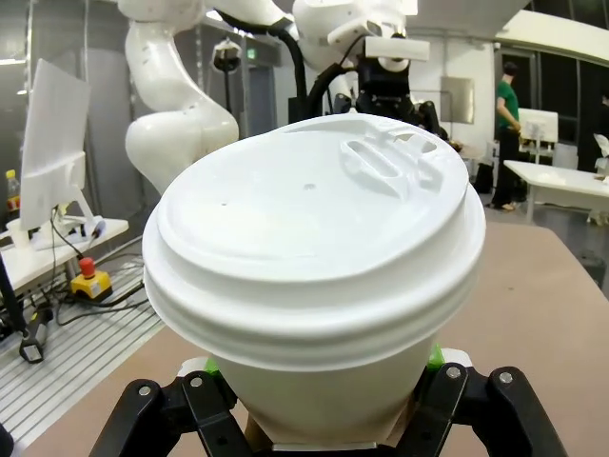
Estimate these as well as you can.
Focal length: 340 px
[INFO] the spot at pixel (574, 129) z distance from camera: 4.40 meters
[INFO] the spot at pixel (440, 84) camera distance: 5.13 meters
[INFO] camera depth of the spot at pixel (101, 49): 2.63 meters
[INFO] greater camera distance (the spot at pixel (534, 169), the spot at pixel (488, 320)): the spot at pixel (534, 169)
[INFO] range to the spot at pixel (190, 439): 0.24 meters
